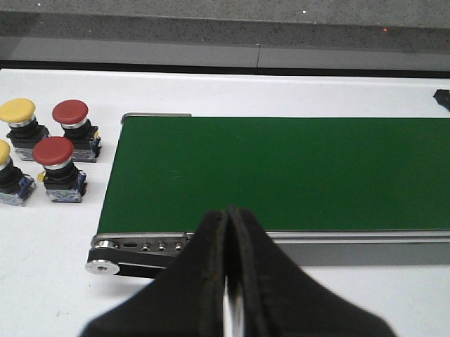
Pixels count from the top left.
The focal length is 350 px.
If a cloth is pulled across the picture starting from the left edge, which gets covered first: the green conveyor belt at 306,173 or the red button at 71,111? The red button.
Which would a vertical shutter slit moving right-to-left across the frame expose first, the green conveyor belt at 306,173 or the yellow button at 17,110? The green conveyor belt.
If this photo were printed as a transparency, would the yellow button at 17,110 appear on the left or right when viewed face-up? Left.
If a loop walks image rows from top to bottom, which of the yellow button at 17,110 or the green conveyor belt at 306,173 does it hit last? The green conveyor belt.
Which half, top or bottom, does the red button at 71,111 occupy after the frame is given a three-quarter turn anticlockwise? Top.
